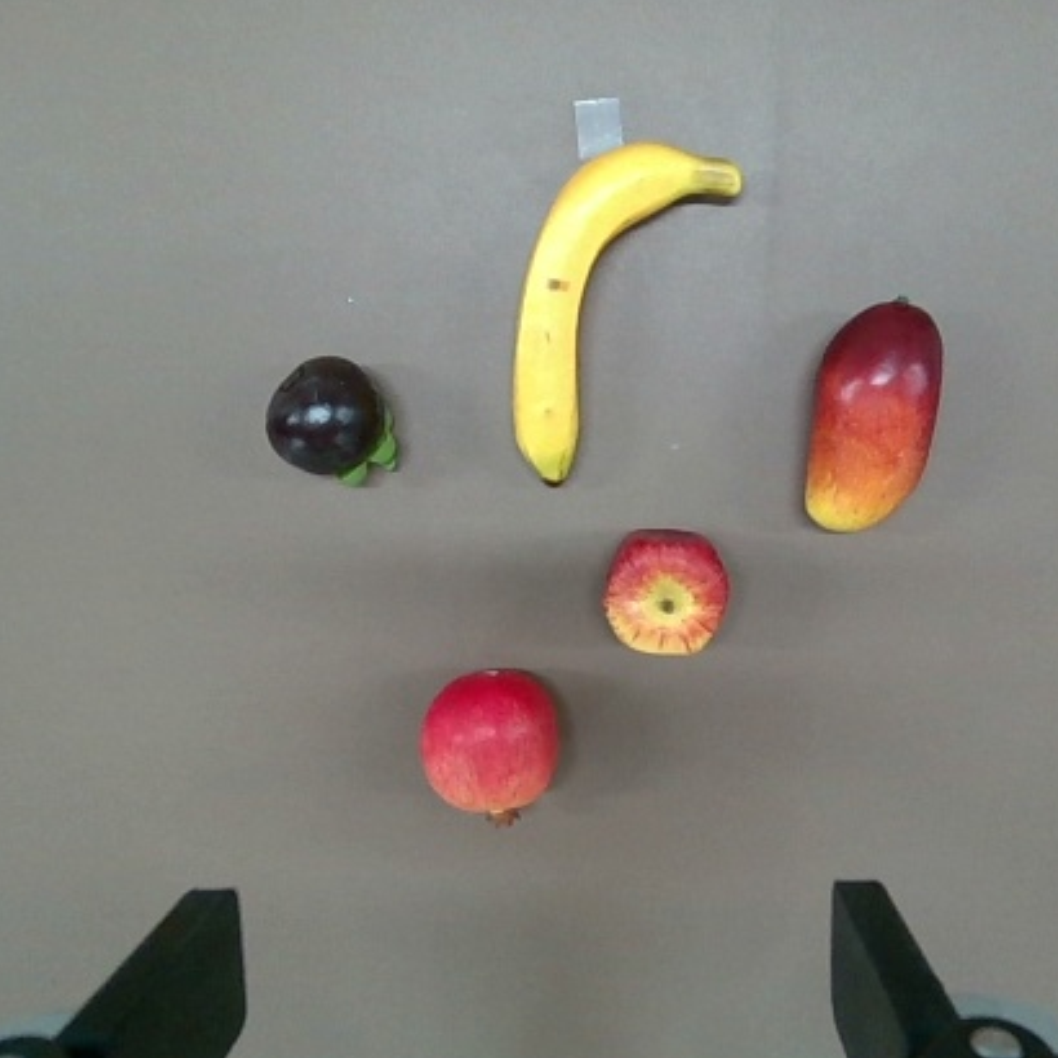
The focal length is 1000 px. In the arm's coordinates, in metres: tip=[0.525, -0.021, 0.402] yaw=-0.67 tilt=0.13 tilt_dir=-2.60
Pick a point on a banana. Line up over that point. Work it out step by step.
Banana: pixel (625, 184)
Going straight down, the gripper lands at: (621, 491)
Gap right in the image ~ 0.006 m
Gap up in the image ~ 0.162 m
Image right, in the arm's axes = (cos(yaw), sin(yaw)) = (cos(-0.67), sin(-0.67)) = (0.784, -0.621)
Image up, in the arm's axes = (-sin(yaw), cos(yaw)) = (0.621, 0.784)
Move = gap right * image right + gap up * image up = 0.006 * (0.784, -0.621) + 0.162 * (0.621, 0.784) = (0.105, 0.123) m
Target = tip + move = (0.525, -0.021) + (0.105, 0.123) = (0.630, 0.102) m
Length of the move = sqrt(0.105**2 + 0.123**2) = 0.162 m
Lined up before moving (within 0.02 m)? 0.162 >= 0.02, so no
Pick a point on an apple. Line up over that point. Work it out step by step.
Apple: pixel (669, 584)
Going straight down, the gripper lands at: (621, 491)
Gap right in the image ~ 0.027 m
Gap up in the image ~ -0.039 m
Image right, in the arm's axes = (cos(yaw), sin(yaw)) = (cos(-0.67), sin(-0.67)) = (0.784, -0.621)
Image up, in the arm's axes = (-sin(yaw), cos(yaw)) = (0.621, 0.784)
Move = gap right * image right + gap up * image up = 0.027 * (0.784, -0.621) + (-0.039) * (0.621, 0.784) = (-0.003, -0.047) m
Target = tip + move = (0.525, -0.021) + (-0.003, -0.047) = (0.522, -0.068) m
Length of the move = sqrt((-0.003)**2 + (-0.047)**2) = 0.047 m
Lined up before moving (within 0.02 m)? 0.047 >= 0.02, so no
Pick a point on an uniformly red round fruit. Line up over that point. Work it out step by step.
Uniformly red round fruit: pixel (491, 723)
Going straight down, the gripper lands at: (621, 491)
Gap right in the image ~ -0.068 m
Gap up in the image ~ -0.112 m
Image right, in the arm's axes = (cos(yaw), sin(yaw)) = (cos(-0.67), sin(-0.67)) = (0.784, -0.621)
Image up, in the arm's axes = (-sin(yaw), cos(yaw)) = (0.621, 0.784)
Move = gap right * image right + gap up * image up = -0.068 * (0.784, -0.621) + (-0.112) * (0.621, 0.784) = (-0.123, -0.046) m
Target = tip + move = (0.525, -0.021) + (-0.123, -0.046) = (0.402, -0.067) m
Length of the move = sqrt((-0.123)**2 + (-0.046)**2) = 0.131 m
Lined up before moving (within 0.02 m)? 0.131 >= 0.02, so no
